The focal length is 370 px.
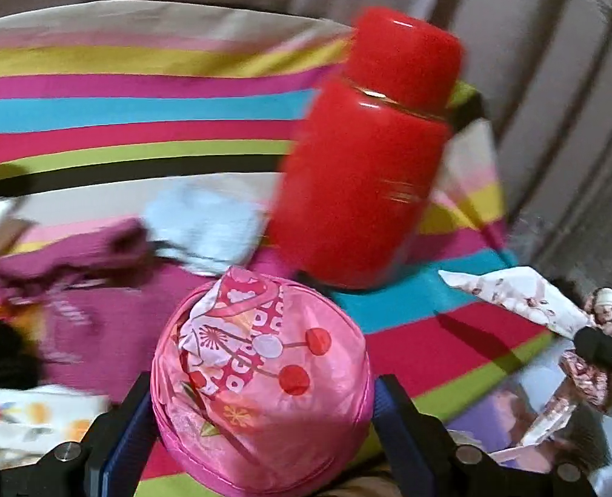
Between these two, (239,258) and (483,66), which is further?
(483,66)

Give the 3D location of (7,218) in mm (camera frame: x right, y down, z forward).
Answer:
(-260, -33, 252)

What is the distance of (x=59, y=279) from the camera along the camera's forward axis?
8.40 inches

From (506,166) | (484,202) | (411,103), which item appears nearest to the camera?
(411,103)

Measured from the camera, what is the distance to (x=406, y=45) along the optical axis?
21.3cm

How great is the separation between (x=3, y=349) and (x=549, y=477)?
0.252 meters

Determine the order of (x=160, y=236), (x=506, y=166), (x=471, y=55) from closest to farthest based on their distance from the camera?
1. (x=160, y=236)
2. (x=471, y=55)
3. (x=506, y=166)

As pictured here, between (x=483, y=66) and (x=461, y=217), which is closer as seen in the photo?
(x=461, y=217)

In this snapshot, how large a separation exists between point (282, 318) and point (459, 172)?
45.0cm

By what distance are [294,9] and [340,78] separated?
0.453 m

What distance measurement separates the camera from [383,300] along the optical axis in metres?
0.339

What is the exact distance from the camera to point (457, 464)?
6.9cm

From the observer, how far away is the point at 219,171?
16.72 inches

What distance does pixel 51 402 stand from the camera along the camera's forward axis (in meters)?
0.160

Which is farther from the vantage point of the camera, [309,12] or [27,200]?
[309,12]

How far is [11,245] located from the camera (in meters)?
0.263

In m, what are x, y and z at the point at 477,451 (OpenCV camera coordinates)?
(0.042, 0.046, 0.072)

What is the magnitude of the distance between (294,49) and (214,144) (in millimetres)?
274

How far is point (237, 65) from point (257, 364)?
1.964 ft

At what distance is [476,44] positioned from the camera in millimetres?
599

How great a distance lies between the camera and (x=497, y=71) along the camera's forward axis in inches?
24.18

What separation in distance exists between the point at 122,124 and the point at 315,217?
13.72 inches

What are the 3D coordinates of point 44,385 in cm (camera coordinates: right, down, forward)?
(-15.1, 7.8, 16.8)
